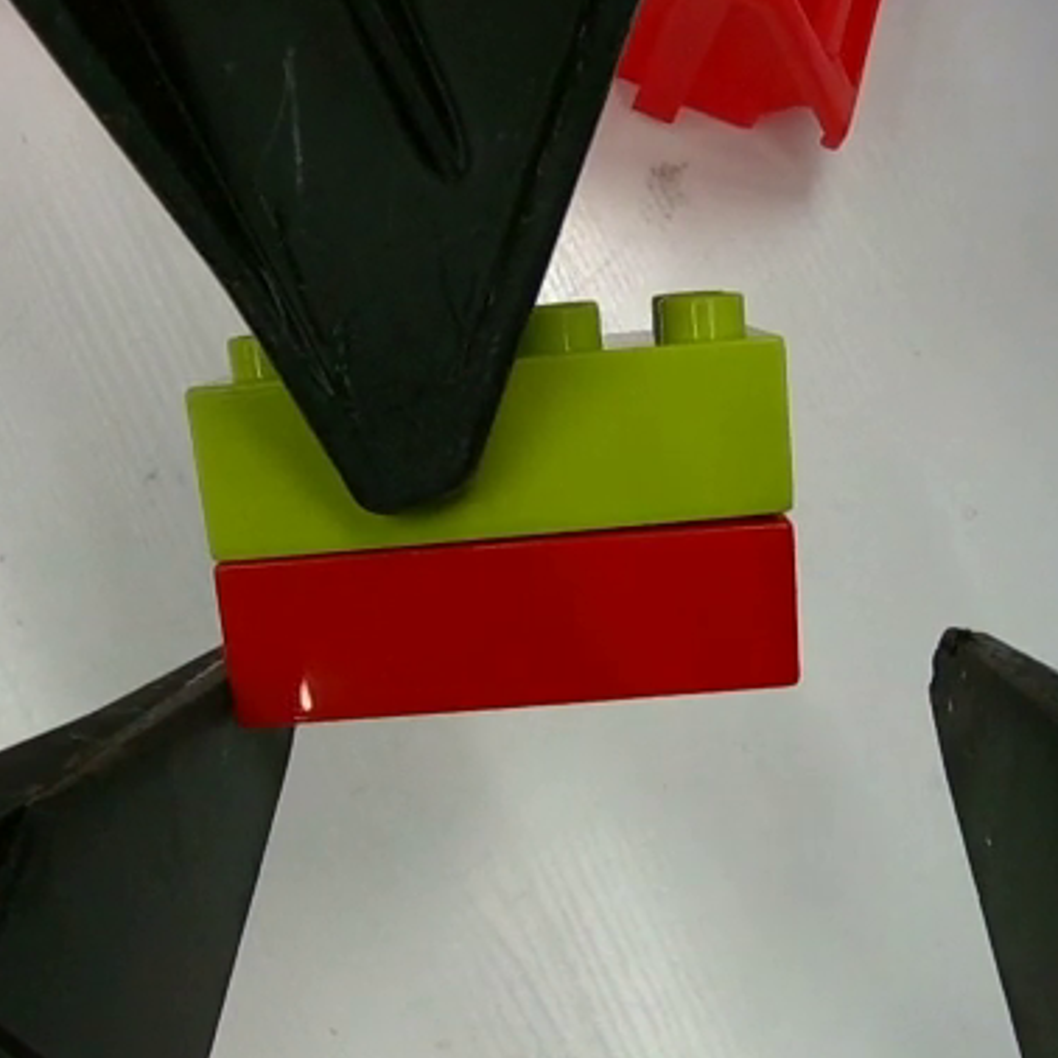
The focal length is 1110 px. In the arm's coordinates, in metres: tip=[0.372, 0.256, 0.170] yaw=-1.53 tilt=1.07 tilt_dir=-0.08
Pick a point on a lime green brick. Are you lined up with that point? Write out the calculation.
Lime green brick: at (659, 426)
Where the gripper would land, going straight down: (609, 653)
Offset right in the image ≈ -0.001 m
Offset up in the image ≈ 0.022 m
Image right, in the arm's axes = (cos(yaw), sin(yaw)) = (cos(-1.53), sin(-1.53)) = (0.041, -0.999)
Image up, in the arm's axes = (-sin(yaw), cos(yaw)) = (0.999, 0.041)
Move = offset right × image right + offset up × image up = -0.001 × (0.041, -0.999) + 0.022 × (0.999, 0.041) = (0.022, 0.002) m
Target = tip + move = (0.372, 0.256) + (0.022, 0.002) = (0.394, 0.258) m
Distance to move = √(0.022² + 0.002²) = 0.022 m
Lined up (within 0.02 m)? 0.022 ≥ 0.02, so no
